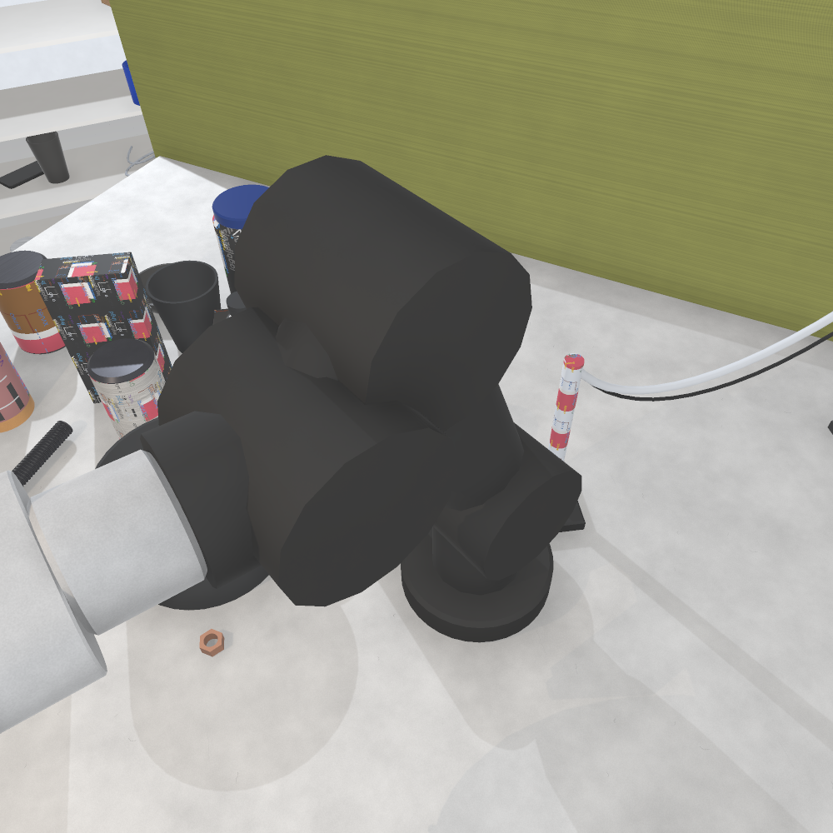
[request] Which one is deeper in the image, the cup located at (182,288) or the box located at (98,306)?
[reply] The cup
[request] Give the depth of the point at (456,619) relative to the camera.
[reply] Around 24.7 in
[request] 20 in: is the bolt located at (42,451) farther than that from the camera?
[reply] Yes
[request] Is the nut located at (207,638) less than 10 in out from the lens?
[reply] No
